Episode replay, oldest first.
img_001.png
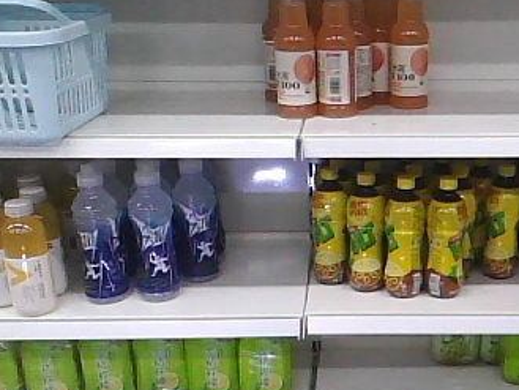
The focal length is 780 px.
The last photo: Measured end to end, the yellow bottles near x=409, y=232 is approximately 0.21 meters.
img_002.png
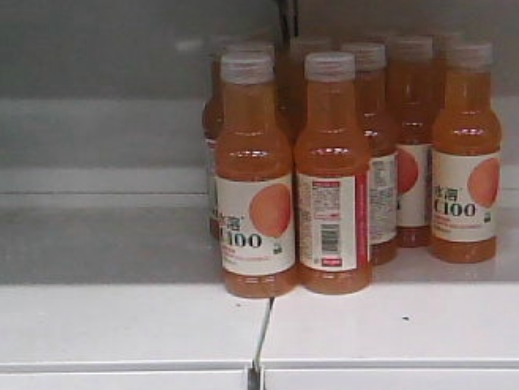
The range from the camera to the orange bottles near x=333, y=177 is 0.63 meters.
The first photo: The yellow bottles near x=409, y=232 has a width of 0.06 meters.
